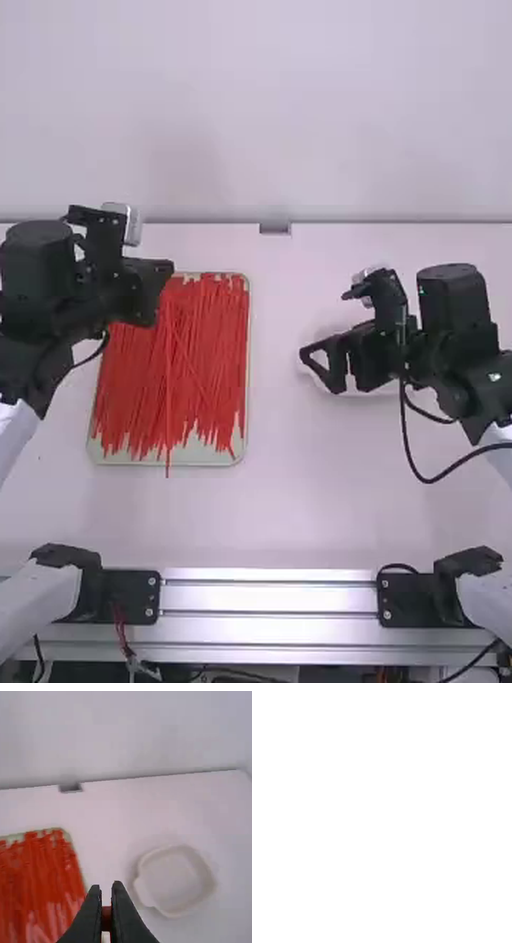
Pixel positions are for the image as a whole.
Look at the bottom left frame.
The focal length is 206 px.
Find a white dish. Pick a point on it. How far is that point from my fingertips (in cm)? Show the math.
Where the fingertips would meet: at (107, 893), depth: about 9.5 cm
White dish: at (172, 877), depth: about 49.1 cm
Ahead = object depth - fingertip depth = 49.1 - 9.5 = 39.6 cm
Right of the fingertips: about 16.0 cm
Down from the fingertips: about 10.7 cm
Total distance = sqrt(ahead^2 + right^2 + down^2) = sqrt(39.6^2 + 16.0^2 + 10.7^2) = 44.0 cm
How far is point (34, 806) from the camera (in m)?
0.487
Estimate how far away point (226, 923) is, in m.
0.469
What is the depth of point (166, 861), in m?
0.512
